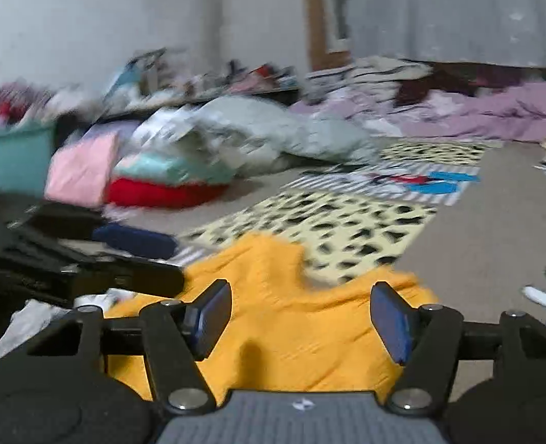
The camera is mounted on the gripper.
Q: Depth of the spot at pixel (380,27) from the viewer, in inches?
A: 60.8 inches
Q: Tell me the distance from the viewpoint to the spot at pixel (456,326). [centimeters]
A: 8.2 centimeters
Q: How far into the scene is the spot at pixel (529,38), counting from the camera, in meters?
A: 1.143 meters
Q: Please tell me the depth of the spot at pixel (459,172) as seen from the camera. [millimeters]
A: 714 millimeters
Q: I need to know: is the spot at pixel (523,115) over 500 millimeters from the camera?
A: yes
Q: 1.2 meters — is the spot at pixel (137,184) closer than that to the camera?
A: yes
